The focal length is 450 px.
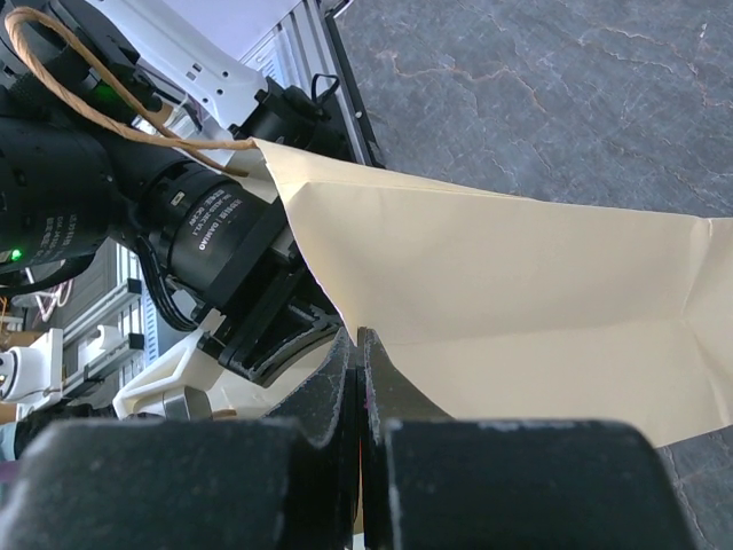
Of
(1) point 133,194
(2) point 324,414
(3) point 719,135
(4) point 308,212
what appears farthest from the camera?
(3) point 719,135

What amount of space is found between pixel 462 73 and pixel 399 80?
0.291ft

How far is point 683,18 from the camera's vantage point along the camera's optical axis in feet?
1.29

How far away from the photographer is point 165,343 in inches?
29.60

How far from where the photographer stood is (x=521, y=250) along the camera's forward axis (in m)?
0.19

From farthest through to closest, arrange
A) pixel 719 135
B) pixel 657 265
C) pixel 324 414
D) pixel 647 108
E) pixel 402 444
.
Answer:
1. pixel 647 108
2. pixel 719 135
3. pixel 657 265
4. pixel 324 414
5. pixel 402 444

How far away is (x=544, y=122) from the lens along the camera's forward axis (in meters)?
0.45

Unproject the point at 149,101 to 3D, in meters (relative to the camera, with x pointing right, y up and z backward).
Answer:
(-0.113, 0.092, -0.234)

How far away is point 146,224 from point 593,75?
0.43 meters

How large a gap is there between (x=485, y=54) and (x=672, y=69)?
7.48 inches

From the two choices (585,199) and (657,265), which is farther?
(585,199)

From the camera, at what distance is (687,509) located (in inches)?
12.68

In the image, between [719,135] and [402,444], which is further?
[719,135]

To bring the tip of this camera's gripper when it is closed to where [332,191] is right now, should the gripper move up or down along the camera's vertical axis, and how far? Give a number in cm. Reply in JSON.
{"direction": "up", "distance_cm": 5.0}

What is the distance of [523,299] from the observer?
0.652 ft

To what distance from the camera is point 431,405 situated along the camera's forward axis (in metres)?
0.09

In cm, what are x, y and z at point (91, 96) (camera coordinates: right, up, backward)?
(-12.9, 8.4, -20.8)

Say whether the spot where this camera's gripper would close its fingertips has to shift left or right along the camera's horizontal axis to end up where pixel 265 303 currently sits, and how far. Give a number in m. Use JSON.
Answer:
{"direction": "left", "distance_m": 0.041}

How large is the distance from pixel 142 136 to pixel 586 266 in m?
0.22

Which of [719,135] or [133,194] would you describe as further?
[719,135]

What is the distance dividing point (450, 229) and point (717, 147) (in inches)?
12.69

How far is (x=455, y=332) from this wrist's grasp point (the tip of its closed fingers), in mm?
57

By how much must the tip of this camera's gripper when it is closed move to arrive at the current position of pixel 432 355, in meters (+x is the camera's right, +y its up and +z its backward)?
(0.029, -0.012, -0.033)

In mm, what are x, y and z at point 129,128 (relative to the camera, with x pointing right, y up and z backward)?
(-111, 70, -211)

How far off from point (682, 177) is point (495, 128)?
0.596 feet

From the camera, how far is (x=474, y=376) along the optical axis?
0.19 metres

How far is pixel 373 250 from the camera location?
164mm
